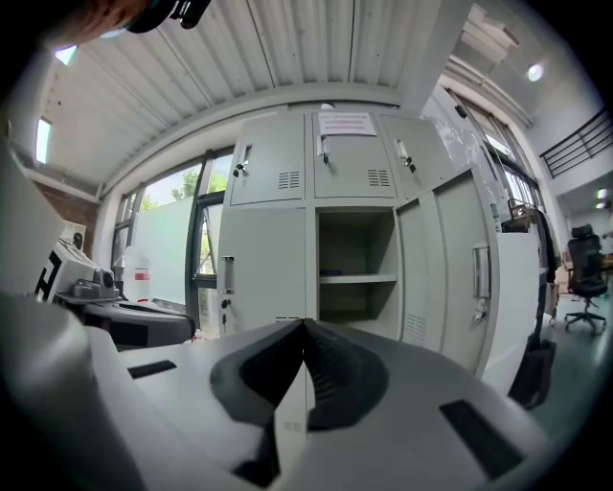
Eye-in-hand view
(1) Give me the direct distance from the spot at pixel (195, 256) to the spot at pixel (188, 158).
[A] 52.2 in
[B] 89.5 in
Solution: [A] 52.2 in
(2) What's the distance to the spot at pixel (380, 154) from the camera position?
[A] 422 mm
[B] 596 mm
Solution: [A] 422 mm
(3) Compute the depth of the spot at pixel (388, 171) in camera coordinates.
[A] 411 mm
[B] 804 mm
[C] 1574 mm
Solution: [A] 411 mm
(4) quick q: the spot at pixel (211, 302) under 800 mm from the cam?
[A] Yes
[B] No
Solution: [B] No
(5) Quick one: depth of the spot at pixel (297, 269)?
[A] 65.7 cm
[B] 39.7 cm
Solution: [B] 39.7 cm
